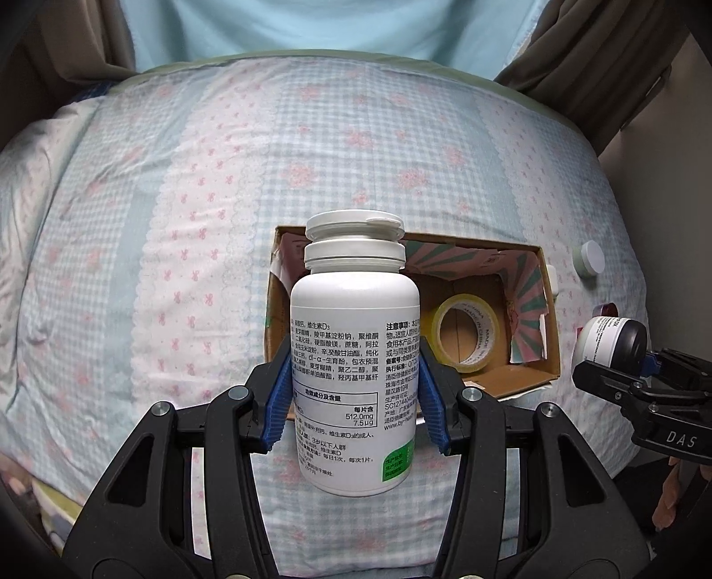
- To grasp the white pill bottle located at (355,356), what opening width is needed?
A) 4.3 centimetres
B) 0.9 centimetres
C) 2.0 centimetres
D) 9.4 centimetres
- A
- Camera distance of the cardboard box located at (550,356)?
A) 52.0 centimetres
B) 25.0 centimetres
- B
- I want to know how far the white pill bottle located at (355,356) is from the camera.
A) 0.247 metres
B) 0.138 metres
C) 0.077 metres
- C
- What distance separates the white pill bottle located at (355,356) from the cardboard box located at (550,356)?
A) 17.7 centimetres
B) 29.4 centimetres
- B
